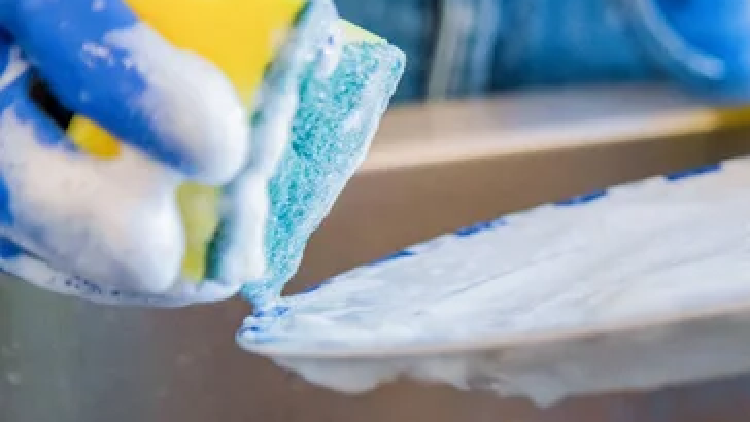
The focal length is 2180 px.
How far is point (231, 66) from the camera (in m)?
0.504
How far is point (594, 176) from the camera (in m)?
0.768
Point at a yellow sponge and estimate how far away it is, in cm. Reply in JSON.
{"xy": [209, 33], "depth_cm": 50.5}
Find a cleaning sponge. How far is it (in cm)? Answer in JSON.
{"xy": [266, 87], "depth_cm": 50.9}
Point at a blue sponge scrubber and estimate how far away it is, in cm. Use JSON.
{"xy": [324, 151], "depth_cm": 56.7}
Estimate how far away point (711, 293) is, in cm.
53.2
